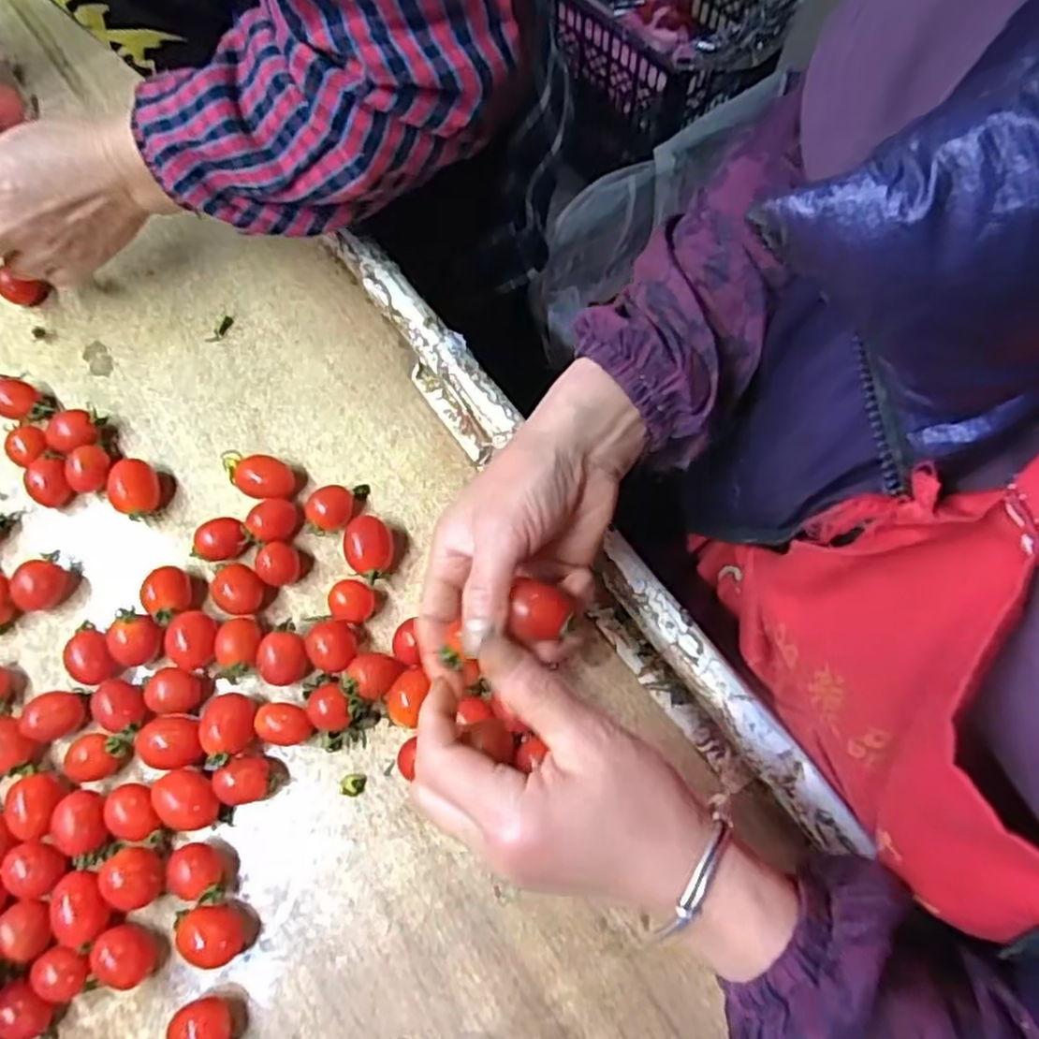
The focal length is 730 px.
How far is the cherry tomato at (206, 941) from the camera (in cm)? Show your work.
Edge pixels: (174, 937), (248, 937)
Physical size ≈ 3.8 cm
Apparent size = 248 − 174 = 74 px
Depth = focal length × physical size ÷ apparent size = 730 × 3.8 ÷ 74 = 37.5 cm
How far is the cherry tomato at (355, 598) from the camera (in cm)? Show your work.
Edge pixels: (327, 601), (377, 601)
Physical size ≈ 2.9 cm
Apparent size = 377 − 327 = 50 px
Depth = focal length × physical size ÷ apparent size = 730 × 2.9 ÷ 50 = 42.3 cm
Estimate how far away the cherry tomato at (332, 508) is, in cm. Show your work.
Edge pixels: (304, 508), (354, 508)
Physical size ≈ 3.0 cm
Apparent size = 354 − 304 = 50 px
Depth = focal length × physical size ÷ apparent size = 730 × 3.0 ÷ 50 = 43.8 cm
